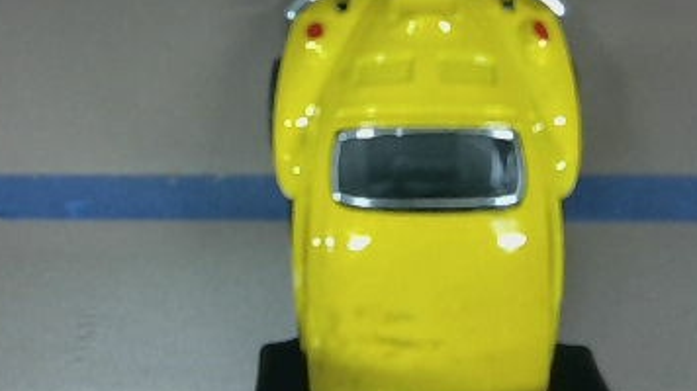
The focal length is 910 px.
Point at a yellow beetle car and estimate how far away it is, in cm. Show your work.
Position in the image: (427, 122)
Edges: (292, 251), (560, 251)
Size in pixels = 560 − 292 = 268 px
Real size ≈ 3.9 cm
Depth = focal length × real size ÷ size in pixels = 910 × 3.9 ÷ 268 = 13.2 cm
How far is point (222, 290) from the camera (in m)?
0.177
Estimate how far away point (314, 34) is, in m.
0.133
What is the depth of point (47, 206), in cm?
17.0
